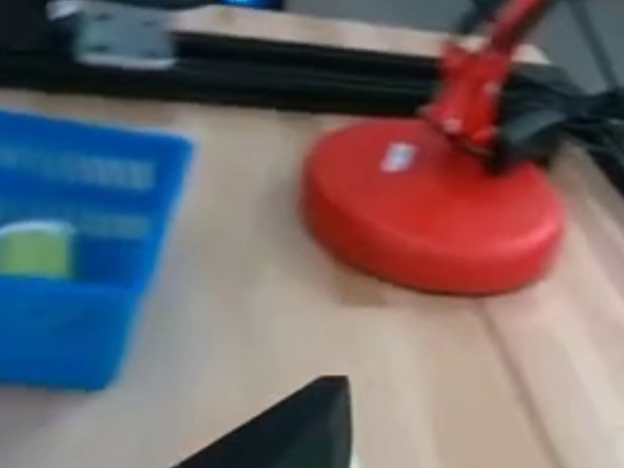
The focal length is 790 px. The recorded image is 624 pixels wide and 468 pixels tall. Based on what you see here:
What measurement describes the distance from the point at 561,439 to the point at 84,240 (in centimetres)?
22.5

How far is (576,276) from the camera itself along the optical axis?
41.3 cm

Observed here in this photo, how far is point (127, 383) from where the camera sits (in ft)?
1.046

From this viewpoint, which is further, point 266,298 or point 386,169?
point 386,169

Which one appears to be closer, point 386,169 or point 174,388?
point 174,388

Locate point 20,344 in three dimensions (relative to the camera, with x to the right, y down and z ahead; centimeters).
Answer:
(-9.6, 3.8, 29.5)

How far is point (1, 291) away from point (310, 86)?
0.972 feet

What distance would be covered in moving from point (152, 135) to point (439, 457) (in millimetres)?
183

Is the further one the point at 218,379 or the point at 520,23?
the point at 520,23

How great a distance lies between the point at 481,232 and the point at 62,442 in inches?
8.20

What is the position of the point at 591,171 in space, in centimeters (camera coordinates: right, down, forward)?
(19.0, -4.4, 52.1)

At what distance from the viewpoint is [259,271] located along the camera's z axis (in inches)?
15.18

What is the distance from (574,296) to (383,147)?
0.440ft

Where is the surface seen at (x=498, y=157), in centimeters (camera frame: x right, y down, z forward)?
(10.3, -4.3, 43.0)

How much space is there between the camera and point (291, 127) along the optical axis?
1.684 ft

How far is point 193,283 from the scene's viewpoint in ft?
1.224

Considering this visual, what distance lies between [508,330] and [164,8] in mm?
341

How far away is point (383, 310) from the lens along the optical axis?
37.1cm

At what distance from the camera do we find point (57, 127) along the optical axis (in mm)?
366

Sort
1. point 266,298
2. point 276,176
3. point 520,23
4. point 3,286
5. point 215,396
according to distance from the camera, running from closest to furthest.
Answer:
point 3,286 → point 215,396 → point 266,298 → point 520,23 → point 276,176

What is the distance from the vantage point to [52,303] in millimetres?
280

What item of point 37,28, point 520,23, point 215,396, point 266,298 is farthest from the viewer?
point 37,28

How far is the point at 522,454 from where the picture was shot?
0.302 m
